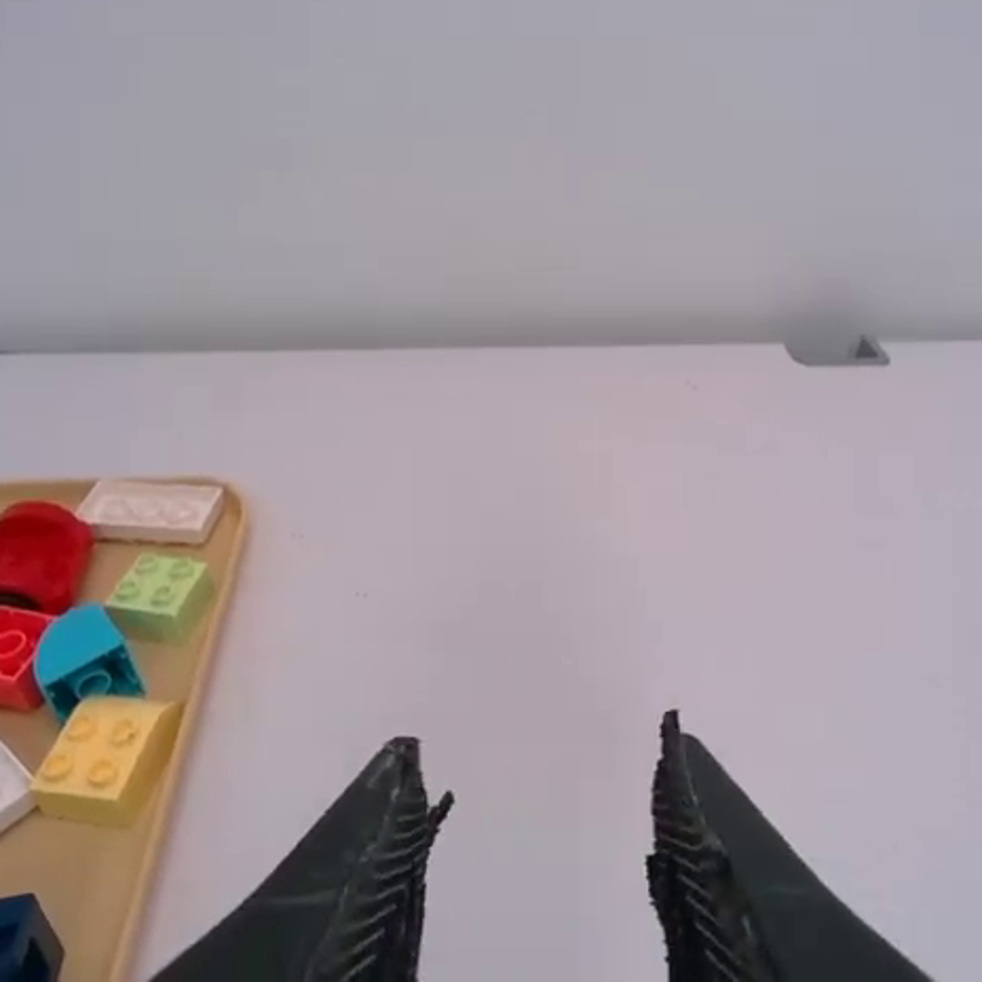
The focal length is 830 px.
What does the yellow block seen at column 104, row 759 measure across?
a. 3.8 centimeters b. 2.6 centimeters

a

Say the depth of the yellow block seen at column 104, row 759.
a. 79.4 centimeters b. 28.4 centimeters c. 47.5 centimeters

b

